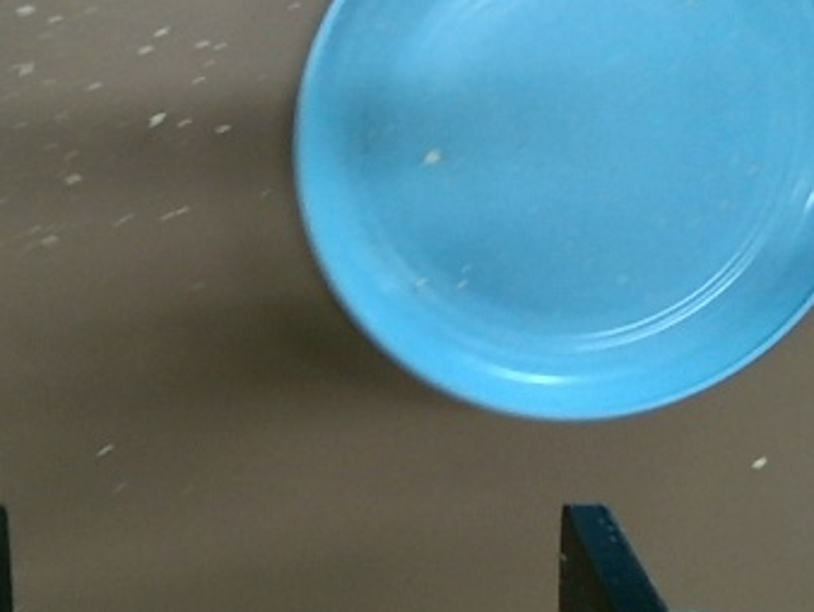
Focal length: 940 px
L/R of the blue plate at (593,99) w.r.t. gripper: right
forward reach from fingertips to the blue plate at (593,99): 16.6 cm
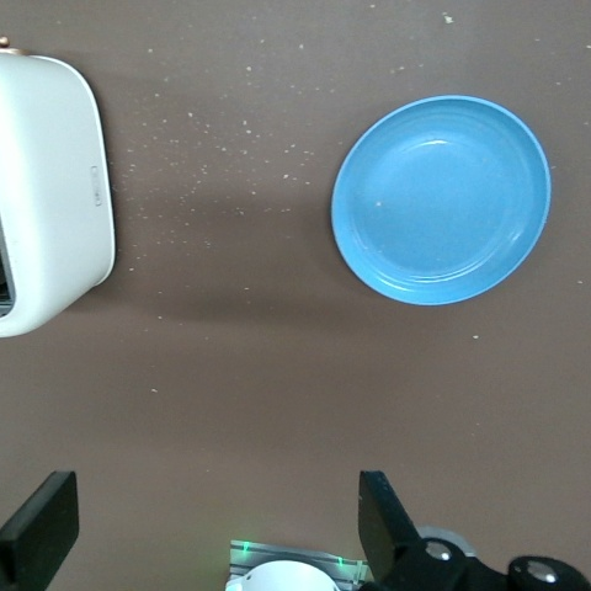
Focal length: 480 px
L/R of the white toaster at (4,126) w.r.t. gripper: left
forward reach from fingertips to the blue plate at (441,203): 31.1 cm
